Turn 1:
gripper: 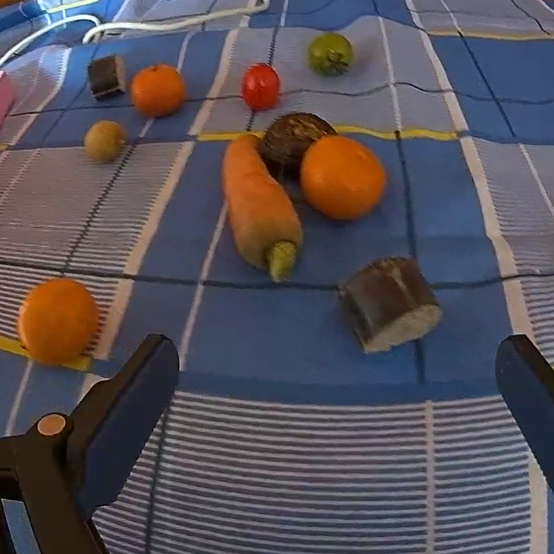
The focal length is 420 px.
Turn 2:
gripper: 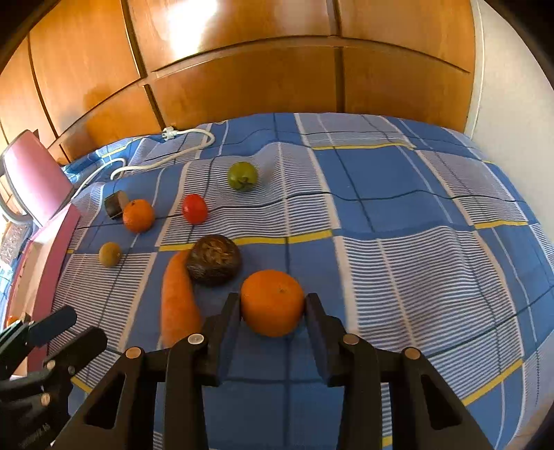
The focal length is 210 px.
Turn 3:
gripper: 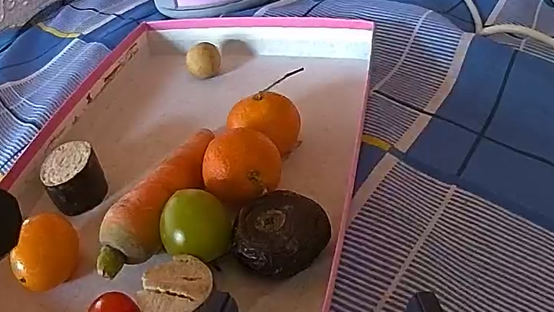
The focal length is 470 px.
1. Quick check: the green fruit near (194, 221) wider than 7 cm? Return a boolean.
False
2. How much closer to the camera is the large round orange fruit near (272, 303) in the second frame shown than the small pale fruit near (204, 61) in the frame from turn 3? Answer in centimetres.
21.1 cm
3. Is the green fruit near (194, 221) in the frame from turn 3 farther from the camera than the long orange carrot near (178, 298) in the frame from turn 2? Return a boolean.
True
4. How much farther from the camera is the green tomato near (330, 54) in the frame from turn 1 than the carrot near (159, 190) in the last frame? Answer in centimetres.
6.4 cm
